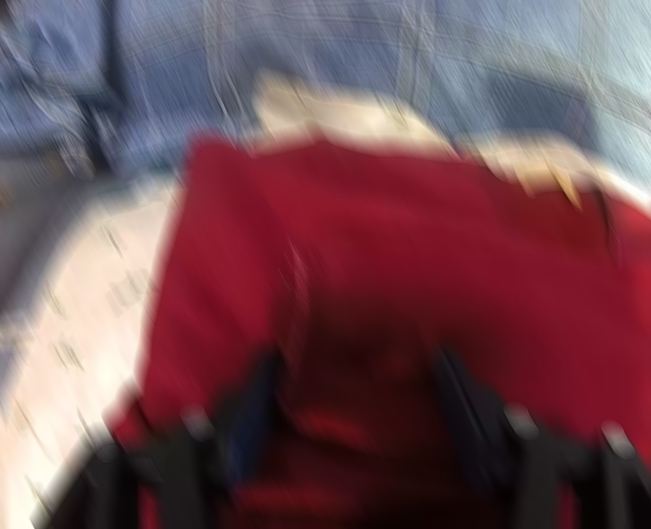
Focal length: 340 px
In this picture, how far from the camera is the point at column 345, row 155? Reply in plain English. Maybe 0.191 m.
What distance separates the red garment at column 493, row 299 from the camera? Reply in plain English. The camera is 0.122 m from the red garment at column 493, row 299.
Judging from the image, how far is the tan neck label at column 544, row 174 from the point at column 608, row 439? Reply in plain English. Looks like 0.205 m.
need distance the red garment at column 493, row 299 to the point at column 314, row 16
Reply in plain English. Around 0.236 m.
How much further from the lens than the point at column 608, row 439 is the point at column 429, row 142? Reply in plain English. It's 0.201 m deeper.
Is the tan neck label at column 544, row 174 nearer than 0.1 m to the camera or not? no
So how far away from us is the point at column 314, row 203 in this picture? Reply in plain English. That's 0.143 m.
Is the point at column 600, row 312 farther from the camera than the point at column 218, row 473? yes
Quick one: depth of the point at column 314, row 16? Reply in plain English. About 0.217 m from the camera.
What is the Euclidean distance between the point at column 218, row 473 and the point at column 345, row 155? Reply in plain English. 0.170 m or so.
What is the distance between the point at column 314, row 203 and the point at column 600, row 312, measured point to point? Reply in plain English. approx 0.146 m
